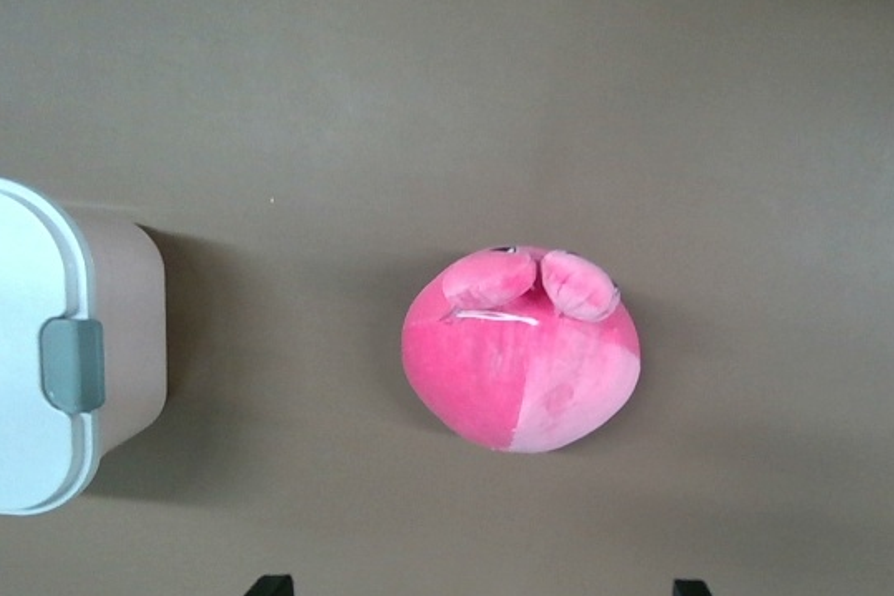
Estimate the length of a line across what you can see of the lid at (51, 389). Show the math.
True size ≈ 22.3 cm
Endpoints: (51, 205), (51, 508)
Size in the image = 508 - 205 = 303 px
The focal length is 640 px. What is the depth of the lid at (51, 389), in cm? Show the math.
Distance from the camera = focal length · true size / size in the image = 640 · 22.3 / 303 = 47.1 cm
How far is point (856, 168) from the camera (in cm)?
54.7
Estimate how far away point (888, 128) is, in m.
0.540
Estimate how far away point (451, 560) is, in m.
0.624
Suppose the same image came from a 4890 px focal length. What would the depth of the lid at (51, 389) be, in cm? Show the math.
Distance from the camera = focal length · true size / size in the image = 4890 · 22.3 / 303 = 359.9 cm
